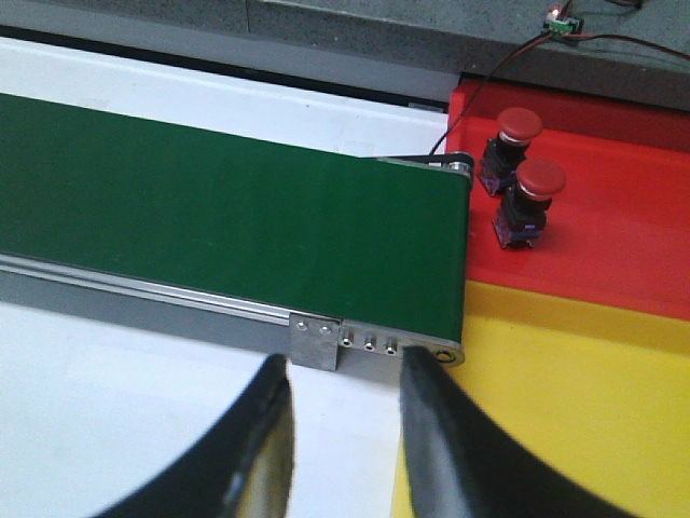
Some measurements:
Q: Camera distance of the red button located at (519,123)?
A: about 45.3 cm
Q: Looking at the red button located at (519,123), how wide is it?
A: about 3.5 cm
